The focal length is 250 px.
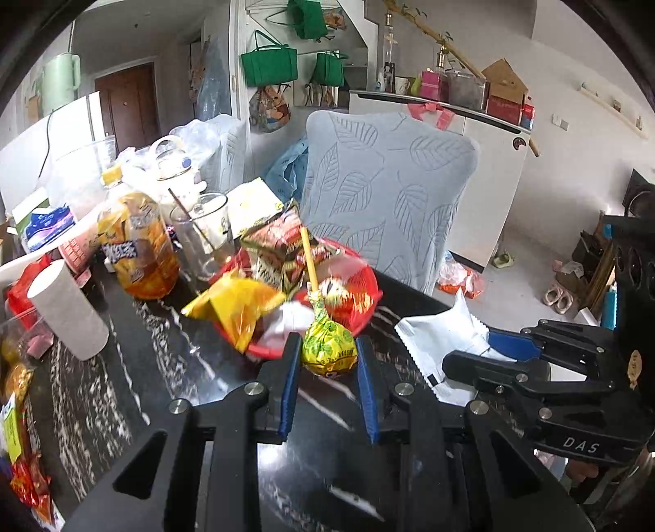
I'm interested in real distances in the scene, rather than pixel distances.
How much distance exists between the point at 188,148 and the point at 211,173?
98mm

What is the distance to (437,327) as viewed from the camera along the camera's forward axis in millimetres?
148

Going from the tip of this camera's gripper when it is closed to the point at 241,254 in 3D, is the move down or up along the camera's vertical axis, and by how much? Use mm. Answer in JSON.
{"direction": "up", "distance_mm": 61}

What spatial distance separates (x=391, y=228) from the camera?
56.2 cm

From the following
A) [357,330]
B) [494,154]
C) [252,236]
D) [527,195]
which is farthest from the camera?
[527,195]

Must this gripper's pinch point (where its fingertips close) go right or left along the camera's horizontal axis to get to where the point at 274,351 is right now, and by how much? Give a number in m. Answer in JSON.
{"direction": "left", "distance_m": 0.043}

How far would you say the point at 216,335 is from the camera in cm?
27.7

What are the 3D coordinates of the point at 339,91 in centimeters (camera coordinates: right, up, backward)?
(13.9, 207.3, -225.1)

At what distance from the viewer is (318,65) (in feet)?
5.559

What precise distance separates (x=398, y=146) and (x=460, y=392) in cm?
55.5

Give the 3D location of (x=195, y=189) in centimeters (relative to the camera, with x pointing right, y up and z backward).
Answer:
(-25.9, 17.3, -42.7)

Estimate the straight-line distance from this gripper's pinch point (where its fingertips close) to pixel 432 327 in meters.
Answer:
0.072

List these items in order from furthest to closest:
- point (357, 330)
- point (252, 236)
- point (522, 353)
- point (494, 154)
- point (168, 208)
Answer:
1. point (494, 154)
2. point (168, 208)
3. point (252, 236)
4. point (357, 330)
5. point (522, 353)

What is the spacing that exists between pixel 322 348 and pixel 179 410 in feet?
0.210

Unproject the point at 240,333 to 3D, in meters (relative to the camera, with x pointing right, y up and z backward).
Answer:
(-0.072, -0.047, -0.198)

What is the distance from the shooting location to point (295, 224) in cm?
25.0

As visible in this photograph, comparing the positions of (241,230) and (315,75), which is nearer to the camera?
(241,230)

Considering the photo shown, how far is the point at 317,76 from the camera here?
178.3cm

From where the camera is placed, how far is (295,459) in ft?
0.581

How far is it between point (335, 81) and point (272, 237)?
2452 mm

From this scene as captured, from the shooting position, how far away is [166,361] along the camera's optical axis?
241 millimetres

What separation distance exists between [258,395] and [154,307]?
12.76 inches

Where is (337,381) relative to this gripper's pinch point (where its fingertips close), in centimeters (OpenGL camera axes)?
(1.2, -7.1, -10.9)

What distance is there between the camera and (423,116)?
3.804 feet

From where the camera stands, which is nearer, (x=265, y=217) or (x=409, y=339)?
(x=409, y=339)

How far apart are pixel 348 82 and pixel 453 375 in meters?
3.195

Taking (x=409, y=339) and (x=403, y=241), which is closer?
(x=409, y=339)
